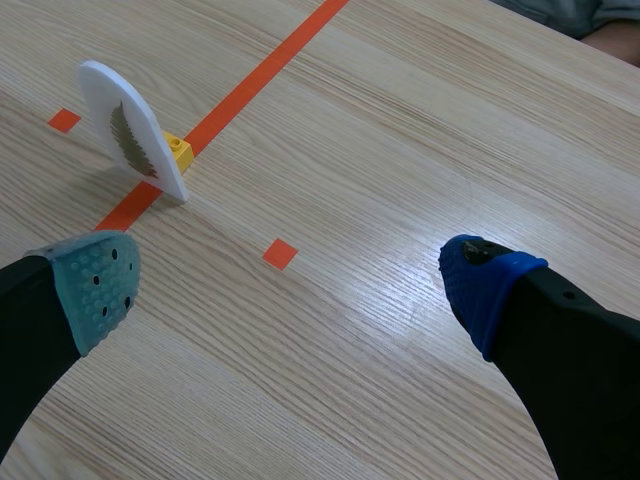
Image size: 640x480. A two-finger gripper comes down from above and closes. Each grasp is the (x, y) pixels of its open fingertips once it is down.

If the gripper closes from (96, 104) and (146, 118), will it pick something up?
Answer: No

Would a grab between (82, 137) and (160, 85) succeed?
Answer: Yes

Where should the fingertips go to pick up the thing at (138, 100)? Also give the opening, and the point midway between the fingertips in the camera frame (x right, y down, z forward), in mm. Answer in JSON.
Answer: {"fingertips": [[60, 89], [183, 134]], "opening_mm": 85, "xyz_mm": [-127, -78, 240]}

